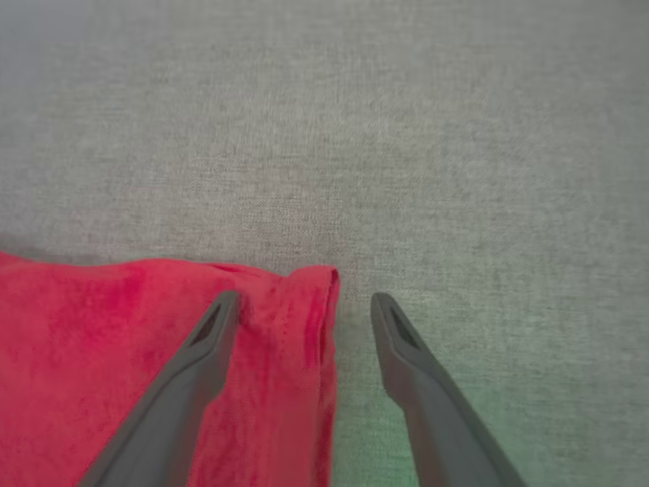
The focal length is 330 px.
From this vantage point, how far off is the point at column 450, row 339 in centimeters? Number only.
11.7
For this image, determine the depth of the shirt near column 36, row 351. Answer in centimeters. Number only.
10.4
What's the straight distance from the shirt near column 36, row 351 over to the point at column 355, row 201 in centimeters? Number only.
12.5
